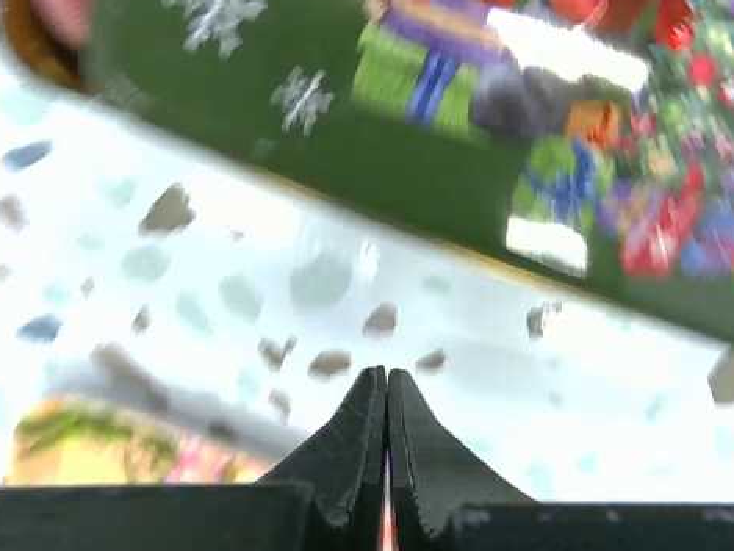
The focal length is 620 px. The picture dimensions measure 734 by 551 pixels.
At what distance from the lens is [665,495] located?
194mm

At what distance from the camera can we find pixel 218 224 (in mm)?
189

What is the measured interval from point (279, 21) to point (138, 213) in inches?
4.16

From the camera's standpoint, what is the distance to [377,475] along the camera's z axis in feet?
0.28

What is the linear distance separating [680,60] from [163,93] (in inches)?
3.47

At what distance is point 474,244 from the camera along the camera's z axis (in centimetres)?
11.5

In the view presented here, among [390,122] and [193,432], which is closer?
[390,122]

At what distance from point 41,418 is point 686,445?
211mm

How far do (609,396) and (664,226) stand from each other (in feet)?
0.30

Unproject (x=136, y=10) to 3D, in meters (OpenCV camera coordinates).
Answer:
(-0.038, -0.044, 0.106)

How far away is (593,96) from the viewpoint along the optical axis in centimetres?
10.4

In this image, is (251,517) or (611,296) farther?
(611,296)

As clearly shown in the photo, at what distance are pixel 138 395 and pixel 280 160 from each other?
13.2cm

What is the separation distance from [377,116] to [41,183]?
0.436 ft

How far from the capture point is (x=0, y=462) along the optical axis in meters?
0.23

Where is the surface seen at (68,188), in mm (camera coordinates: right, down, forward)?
(-91, -26, 192)

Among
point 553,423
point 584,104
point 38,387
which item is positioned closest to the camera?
point 584,104

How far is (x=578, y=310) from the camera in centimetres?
18.0

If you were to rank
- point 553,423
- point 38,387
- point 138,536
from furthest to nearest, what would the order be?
1. point 38,387
2. point 553,423
3. point 138,536

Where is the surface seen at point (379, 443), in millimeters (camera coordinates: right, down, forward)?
(2, 27, 97)

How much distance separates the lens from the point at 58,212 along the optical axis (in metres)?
0.20

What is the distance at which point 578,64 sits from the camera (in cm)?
10.3

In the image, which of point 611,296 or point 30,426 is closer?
point 611,296
